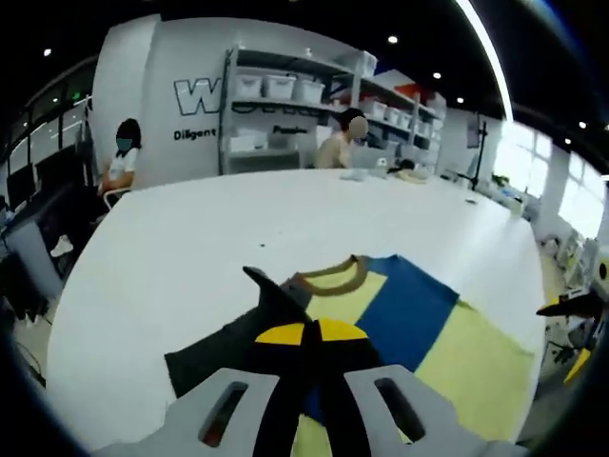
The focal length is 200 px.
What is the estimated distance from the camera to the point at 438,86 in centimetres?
342.0

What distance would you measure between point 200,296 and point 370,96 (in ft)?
12.396

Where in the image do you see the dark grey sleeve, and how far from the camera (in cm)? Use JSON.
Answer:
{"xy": [219, 347], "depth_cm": 18.6}

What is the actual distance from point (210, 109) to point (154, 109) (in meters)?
0.708

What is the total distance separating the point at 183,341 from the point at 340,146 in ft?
5.652

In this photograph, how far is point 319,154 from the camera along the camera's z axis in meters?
1.738

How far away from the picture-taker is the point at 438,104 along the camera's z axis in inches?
142.23

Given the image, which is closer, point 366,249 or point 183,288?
point 183,288

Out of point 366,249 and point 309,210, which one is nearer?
point 366,249

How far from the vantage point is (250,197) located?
0.614 metres

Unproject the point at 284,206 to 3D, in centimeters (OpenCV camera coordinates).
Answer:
(-6.8, -6.3, 57.4)

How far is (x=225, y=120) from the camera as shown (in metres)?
1.553

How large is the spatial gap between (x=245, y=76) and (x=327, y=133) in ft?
3.847

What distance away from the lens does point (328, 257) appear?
0.375 meters

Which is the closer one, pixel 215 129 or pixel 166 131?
pixel 166 131

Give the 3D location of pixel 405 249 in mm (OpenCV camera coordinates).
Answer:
(220, 50, 420)

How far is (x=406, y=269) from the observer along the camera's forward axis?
1.124 ft

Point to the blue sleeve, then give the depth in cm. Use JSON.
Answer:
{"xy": [404, 309], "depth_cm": 25.9}

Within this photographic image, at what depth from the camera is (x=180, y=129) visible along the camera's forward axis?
1.777 meters
